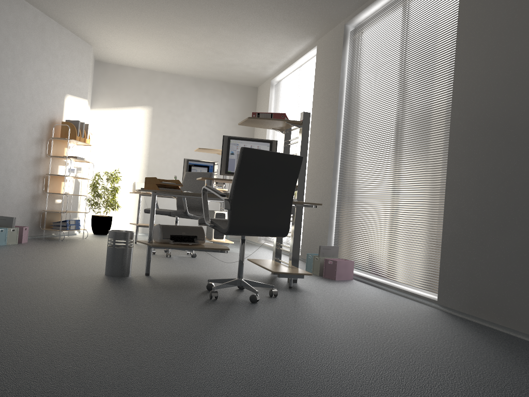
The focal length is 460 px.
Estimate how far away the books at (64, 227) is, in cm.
647.4
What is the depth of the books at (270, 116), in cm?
439.1
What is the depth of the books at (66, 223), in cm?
647.7
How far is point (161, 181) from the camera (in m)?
4.088
